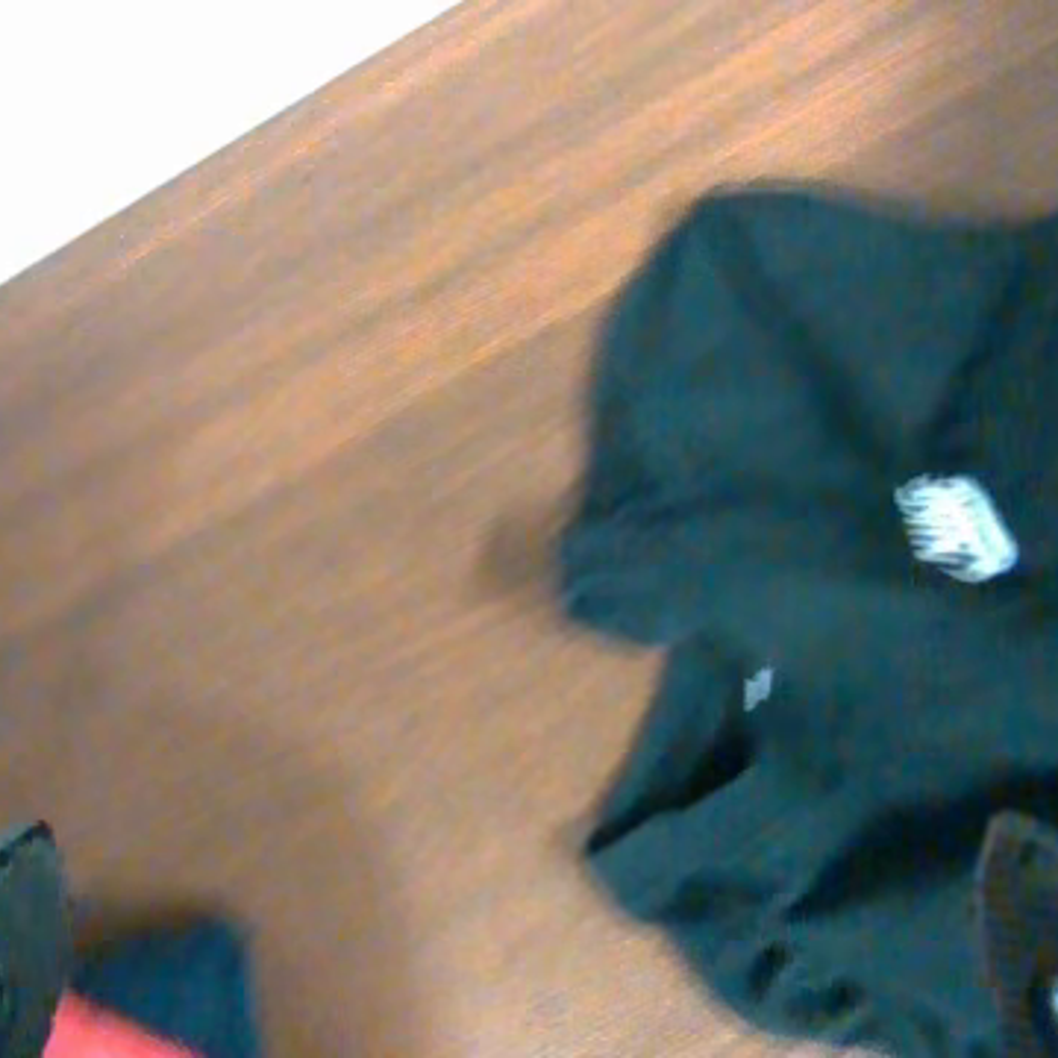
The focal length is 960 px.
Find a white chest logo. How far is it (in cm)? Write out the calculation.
Position in the image: (953, 527)
Edges: (925, 476), (984, 581)
Apparent size = sqrt((984 - 925)^2 + (581 - 476)^2) = 120 px
Physical size ≈ 3.9 cm
Depth = focal length * physical size / apparent size = 960 * 3.9 / 120 = 31.2 cm
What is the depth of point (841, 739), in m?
0.311
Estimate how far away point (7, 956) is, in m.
0.084
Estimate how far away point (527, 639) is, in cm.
33.9
